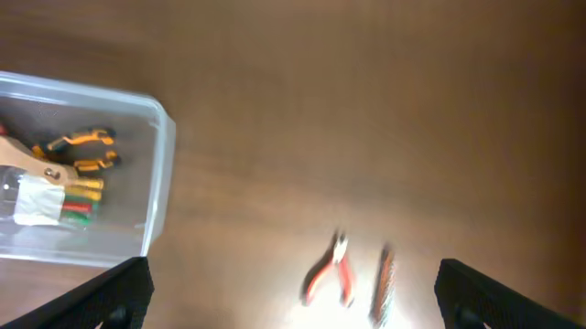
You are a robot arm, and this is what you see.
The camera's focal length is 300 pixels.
**Question:** To approach the red pliers at (334, 259) from the side away from the wooden handle at (59, 174), do I come in from the left or right, in the camera view?
**Answer:** right

**Question:** Which piece, right or left, would the red pliers at (334, 259) land in if the picture were sliced top to bottom at a point between the red pliers at (334, 259) and the wooden handle at (59, 174)?
**Answer:** right

